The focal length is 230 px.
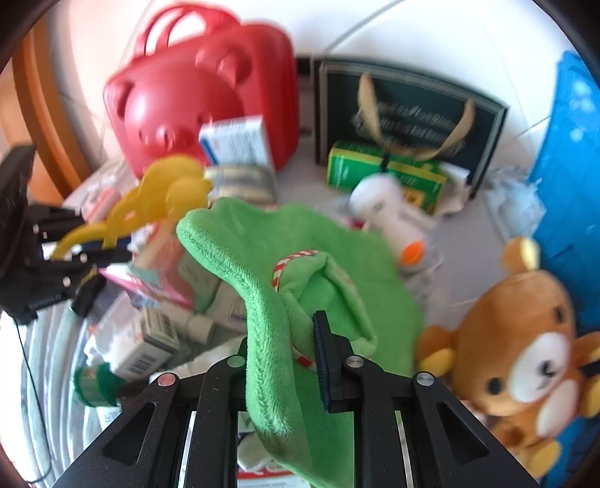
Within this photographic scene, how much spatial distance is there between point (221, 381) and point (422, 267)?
0.672 ft

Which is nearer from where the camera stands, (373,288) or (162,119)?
(373,288)

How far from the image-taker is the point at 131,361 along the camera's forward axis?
0.394 feet

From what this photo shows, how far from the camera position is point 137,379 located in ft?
0.419

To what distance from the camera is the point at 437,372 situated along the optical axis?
5.44 inches

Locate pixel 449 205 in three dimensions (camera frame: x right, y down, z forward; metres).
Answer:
(0.207, -0.067, 0.255)

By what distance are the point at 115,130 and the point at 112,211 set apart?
0.766 ft

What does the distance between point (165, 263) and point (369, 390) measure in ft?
0.496

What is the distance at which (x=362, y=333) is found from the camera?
0.154m

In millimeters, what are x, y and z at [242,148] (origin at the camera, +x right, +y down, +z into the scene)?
(-58, -117, 228)

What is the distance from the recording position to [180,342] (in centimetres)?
15.4

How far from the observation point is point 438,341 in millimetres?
145

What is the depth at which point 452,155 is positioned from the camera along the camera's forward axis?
247 mm

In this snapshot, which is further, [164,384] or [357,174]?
[357,174]

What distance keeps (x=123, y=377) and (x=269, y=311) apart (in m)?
0.142

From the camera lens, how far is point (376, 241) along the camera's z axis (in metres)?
0.206

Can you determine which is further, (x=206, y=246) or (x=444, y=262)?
(x=444, y=262)
